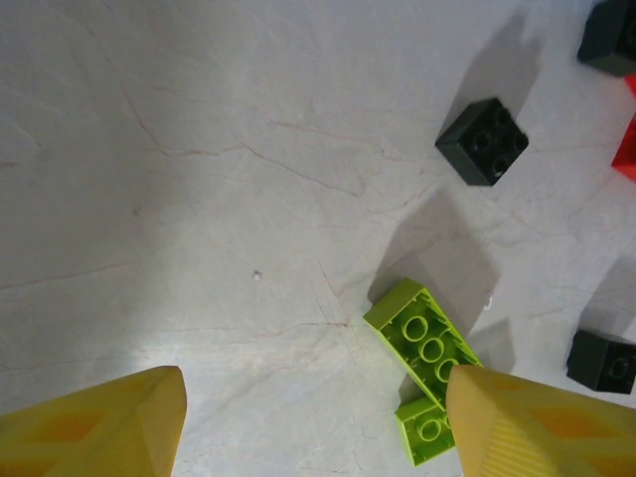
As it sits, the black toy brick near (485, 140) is 2.3 centimeters tall.
